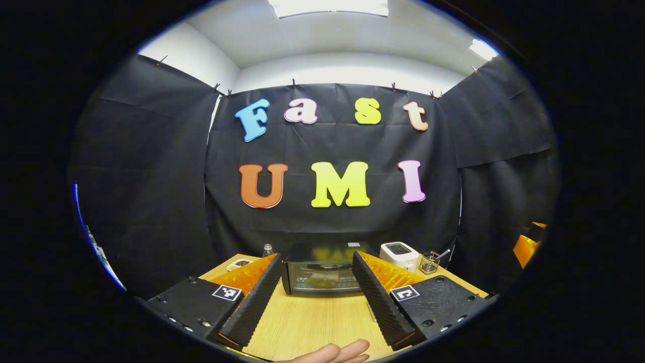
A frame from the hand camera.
Operator: Farther one, the point at [308, 169] or the bottle seen at [267, 250]?
Robot: The point at [308, 169].
Operator: Along the optical axis, what's the offset from the black electric oven seen at [322, 272] to the point at [185, 197]?
Robot: 233 millimeters.
Operator: What's farther from the viewpoint: the white toaster seen at [399, 254] or the point at [227, 81]?
Robot: The point at [227, 81].
Operator: Need depth of the point at [351, 170] from the camera.
Robot: 890 millimeters.
